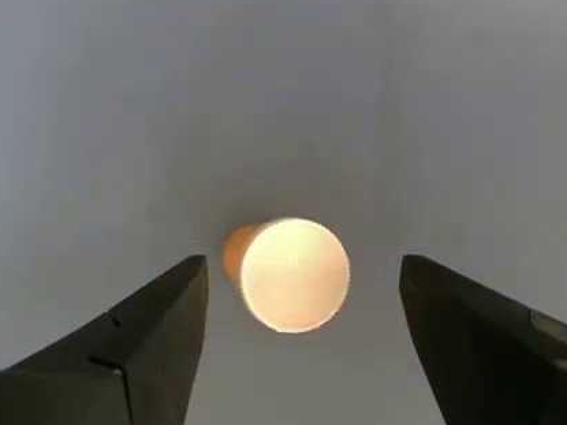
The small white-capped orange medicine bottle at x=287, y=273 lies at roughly 10.2 centimeters from the camera.
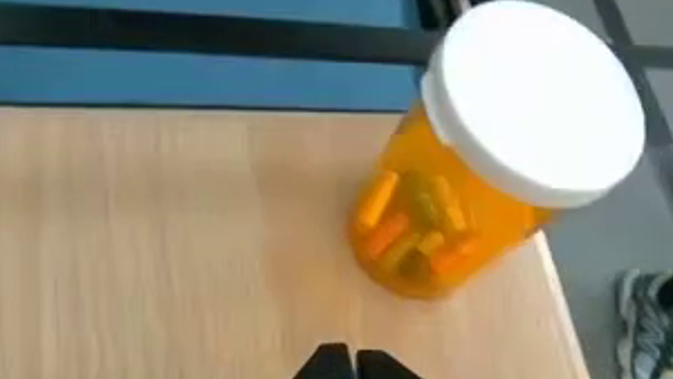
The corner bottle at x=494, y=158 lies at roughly 13.8 centimeters from the camera.
